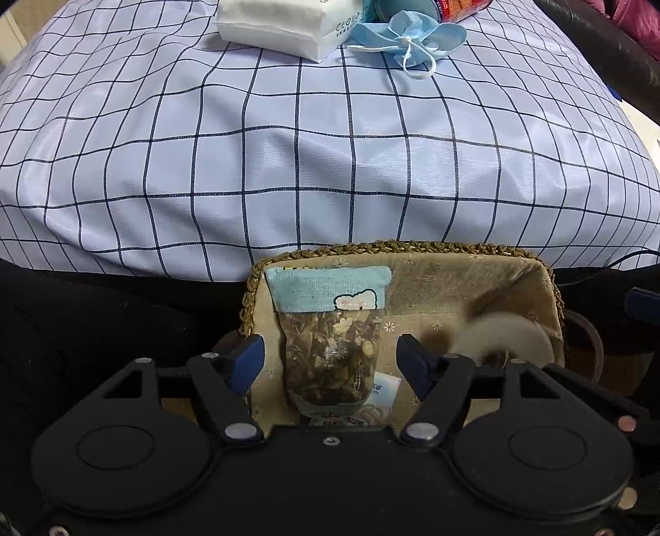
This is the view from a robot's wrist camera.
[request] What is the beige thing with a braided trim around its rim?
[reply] It is a fabric-lined basket.
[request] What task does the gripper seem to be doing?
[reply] It seems to be picking up or putting down a bag of dried food at the basket.
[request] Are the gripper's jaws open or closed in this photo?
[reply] They are open.
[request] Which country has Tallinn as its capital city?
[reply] Tallinn is the capital of Estonia.
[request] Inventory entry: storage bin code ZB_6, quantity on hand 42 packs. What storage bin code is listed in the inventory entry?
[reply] The storage bin code listed is ZB_6.
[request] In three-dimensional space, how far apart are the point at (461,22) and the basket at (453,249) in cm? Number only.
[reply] 28.6
